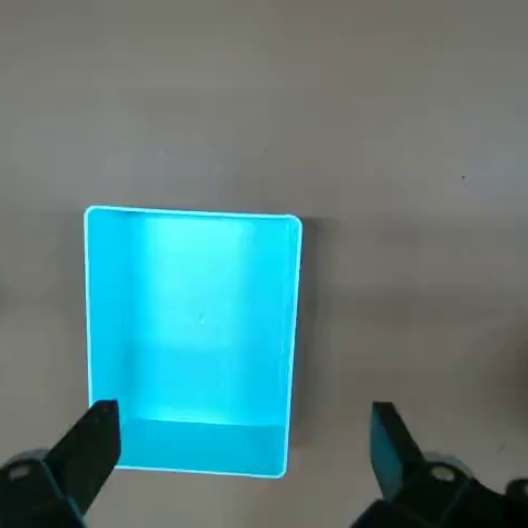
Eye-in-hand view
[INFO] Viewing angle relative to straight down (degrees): 9 degrees
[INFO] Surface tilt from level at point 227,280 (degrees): 0 degrees
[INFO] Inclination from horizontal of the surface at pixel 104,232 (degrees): 85 degrees
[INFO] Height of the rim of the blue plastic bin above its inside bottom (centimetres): 9.6 cm
